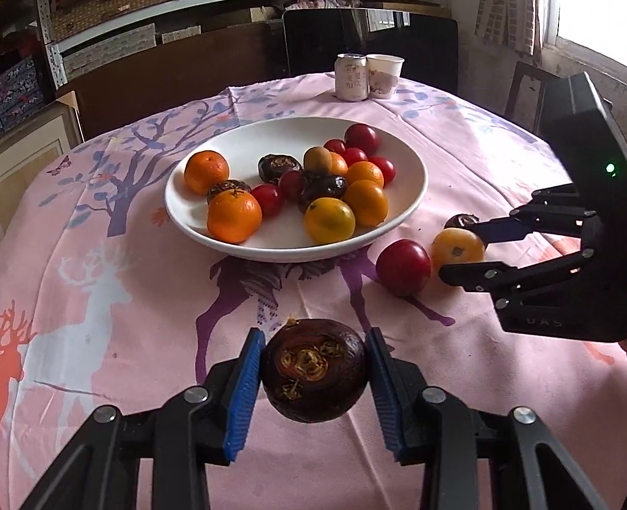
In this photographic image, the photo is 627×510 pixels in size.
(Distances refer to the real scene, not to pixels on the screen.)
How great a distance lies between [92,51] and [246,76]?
2.195ft

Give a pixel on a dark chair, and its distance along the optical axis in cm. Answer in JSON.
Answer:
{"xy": [369, 46], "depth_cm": 113.2}

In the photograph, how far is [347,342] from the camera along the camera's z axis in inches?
4.25

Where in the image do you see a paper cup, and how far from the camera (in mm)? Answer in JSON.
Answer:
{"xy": [385, 75], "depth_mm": 509}

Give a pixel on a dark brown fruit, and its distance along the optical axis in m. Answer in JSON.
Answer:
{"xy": [314, 378], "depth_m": 0.099}

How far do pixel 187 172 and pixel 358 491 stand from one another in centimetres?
29.8

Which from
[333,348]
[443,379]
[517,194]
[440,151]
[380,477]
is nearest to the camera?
[333,348]

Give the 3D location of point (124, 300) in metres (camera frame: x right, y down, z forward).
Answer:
(-0.157, 0.037, 0.221)

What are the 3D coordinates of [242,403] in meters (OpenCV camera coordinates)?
(-0.020, 0.042, 0.079)

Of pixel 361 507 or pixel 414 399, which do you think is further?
pixel 361 507

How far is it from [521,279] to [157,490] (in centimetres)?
18.0

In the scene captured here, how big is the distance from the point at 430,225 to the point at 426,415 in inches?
8.76

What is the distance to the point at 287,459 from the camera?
0.140m

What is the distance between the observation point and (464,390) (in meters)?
0.160

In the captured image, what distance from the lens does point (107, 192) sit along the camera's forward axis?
348mm

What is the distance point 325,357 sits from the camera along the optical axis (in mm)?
103

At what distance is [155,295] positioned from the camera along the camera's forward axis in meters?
0.225

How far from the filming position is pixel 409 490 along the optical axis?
4.79 inches

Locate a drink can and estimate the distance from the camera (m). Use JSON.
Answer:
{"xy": [351, 76], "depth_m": 0.504}

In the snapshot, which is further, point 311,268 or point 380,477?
point 311,268

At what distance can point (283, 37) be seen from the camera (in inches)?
41.23
